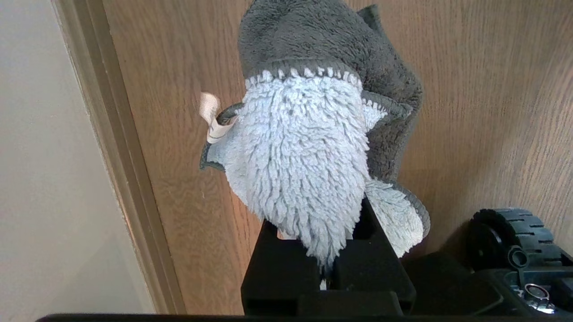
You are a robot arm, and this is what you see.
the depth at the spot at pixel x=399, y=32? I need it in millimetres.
398
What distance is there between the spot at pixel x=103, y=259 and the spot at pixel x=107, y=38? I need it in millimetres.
307
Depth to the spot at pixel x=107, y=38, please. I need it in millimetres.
384
